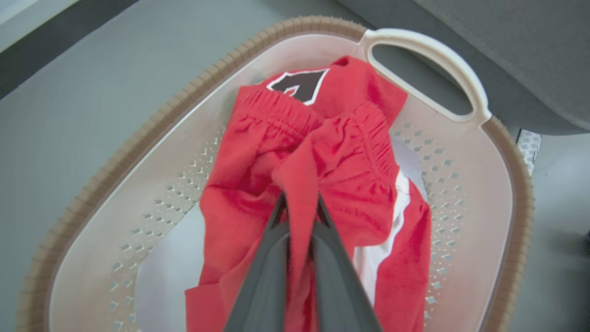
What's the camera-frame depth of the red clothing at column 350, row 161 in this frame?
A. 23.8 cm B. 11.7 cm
B.
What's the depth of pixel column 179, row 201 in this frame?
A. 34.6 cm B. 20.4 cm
B.
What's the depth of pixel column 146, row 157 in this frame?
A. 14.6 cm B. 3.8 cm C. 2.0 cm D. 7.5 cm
A.
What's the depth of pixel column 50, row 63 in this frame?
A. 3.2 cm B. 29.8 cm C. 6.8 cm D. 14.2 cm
B.
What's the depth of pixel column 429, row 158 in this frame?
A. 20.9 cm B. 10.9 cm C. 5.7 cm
A.
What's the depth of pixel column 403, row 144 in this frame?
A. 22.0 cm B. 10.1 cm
A.
